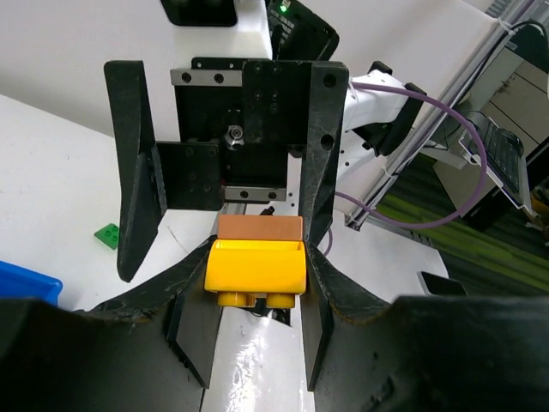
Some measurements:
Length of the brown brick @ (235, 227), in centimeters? 3.1 centimeters
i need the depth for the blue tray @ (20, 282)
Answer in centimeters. 42.9 centimeters
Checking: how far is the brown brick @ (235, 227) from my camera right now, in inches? 5.0 inches
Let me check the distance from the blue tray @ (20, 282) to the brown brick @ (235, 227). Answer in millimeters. 445 millimeters
